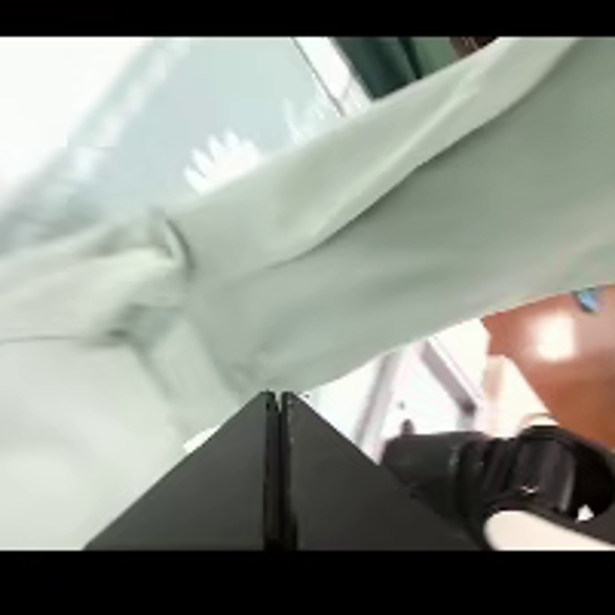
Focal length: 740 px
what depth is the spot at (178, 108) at 19.8 in
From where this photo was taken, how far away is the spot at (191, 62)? 20.4 in
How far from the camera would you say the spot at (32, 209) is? 15.6 in
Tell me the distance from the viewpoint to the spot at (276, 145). 23.1 in
